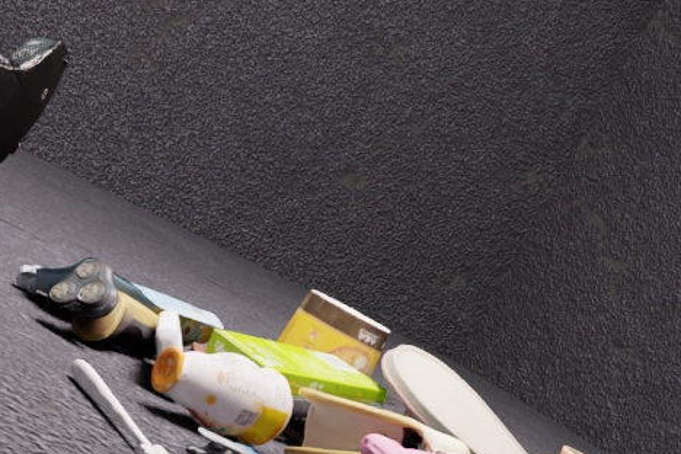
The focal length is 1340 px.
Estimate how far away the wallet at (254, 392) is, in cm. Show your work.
Edge pixels: (205, 354), (279, 434)
True span across the line of sight ≈ 9.7 cm
Apparent span = √((279 − 205)² + (434 − 354)²) = 109 px
Depth = focal length × true span ÷ apparent span = 1340 × 9.7 ÷ 109 = 119.2 cm
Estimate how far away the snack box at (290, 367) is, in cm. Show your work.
Edge pixels: (207, 345), (386, 393)
True span across the line of sight ≈ 16.8 cm
Apparent span = √((386 − 207)² + (393 − 345)²) = 185 px
Depth = focal length × true span ÷ apparent span = 1340 × 16.8 ÷ 185 = 121.7 cm
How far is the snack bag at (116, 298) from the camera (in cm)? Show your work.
Edge pixels: (24, 265), (191, 343)
True span across the line of sight ≈ 16.8 cm
Apparent span = √((191 − 24)² + (343 − 265)²) = 184 px
Depth = focal length × true span ÷ apparent span = 1340 × 16.8 ÷ 184 = 122.3 cm
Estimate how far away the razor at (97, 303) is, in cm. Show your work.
Edge pixels: (65, 276), (148, 348)
True span across the line of sight ≈ 9.4 cm
Apparent span = √((148 − 65)² + (348 − 276)²) = 110 px
Depth = focal length × true span ÷ apparent span = 1340 × 9.4 ÷ 110 = 114.5 cm
